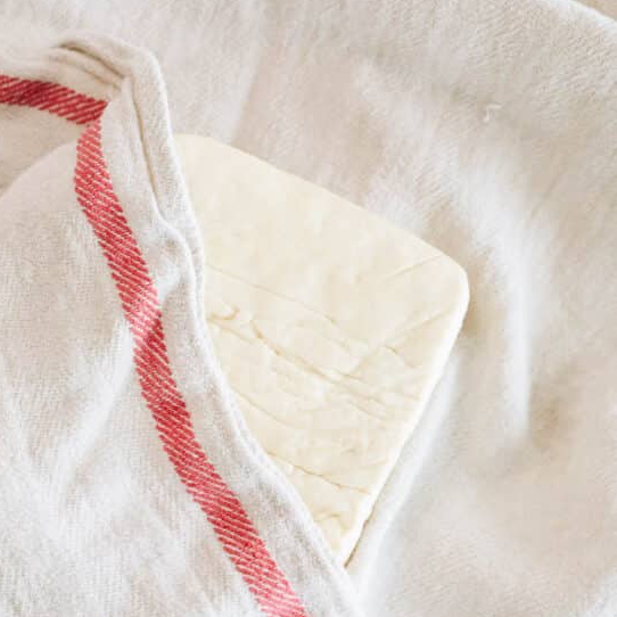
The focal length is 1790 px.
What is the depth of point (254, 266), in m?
0.437
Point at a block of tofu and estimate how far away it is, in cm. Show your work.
Position in the image: (319, 325)
Opposite edges: (245, 153), (378, 492)
Size in pixels = sqrt((378 - 245)^2 + (492 - 153)^2) = 364 px
Physical size: about 8.8 cm
Depth = focal length * physical size / size in pixels = 1790 * 8.8 / 364 = 43.3 cm
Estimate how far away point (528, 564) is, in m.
0.438
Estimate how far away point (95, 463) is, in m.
0.414
